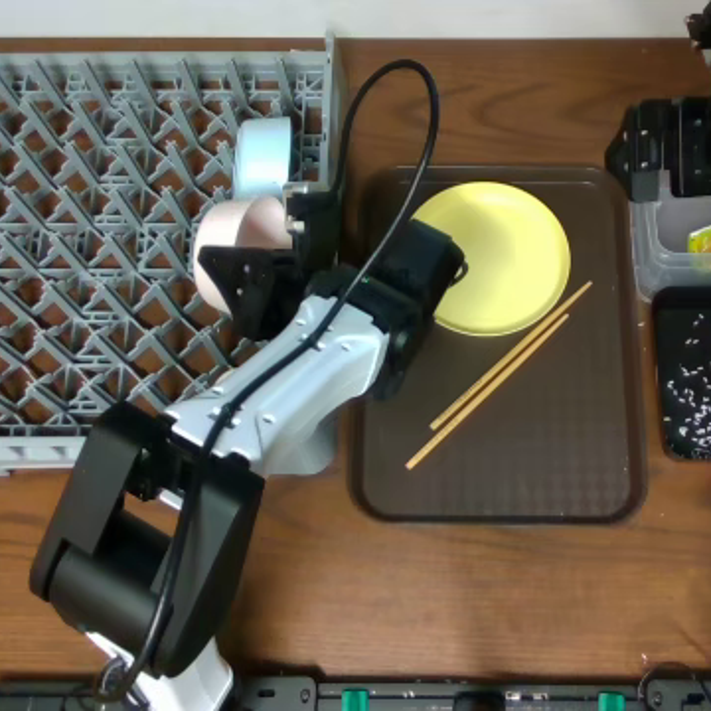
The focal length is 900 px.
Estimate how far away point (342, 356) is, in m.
0.571
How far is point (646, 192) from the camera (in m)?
0.627
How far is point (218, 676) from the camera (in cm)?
66.4
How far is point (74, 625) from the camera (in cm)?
49.7
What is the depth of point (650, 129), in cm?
61.5
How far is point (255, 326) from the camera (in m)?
0.714
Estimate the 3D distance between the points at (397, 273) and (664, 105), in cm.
22.8
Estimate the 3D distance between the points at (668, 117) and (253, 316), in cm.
34.3
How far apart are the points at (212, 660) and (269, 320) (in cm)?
26.2
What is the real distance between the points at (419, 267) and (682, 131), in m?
0.215
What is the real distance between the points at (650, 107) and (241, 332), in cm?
35.1
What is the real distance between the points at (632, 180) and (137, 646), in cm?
42.9
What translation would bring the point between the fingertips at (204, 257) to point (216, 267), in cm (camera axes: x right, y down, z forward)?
1.2, 0.9, -0.6
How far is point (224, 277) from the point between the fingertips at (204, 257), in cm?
2.8
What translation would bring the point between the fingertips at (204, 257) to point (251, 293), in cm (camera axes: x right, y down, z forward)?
5.0, 3.4, -4.4
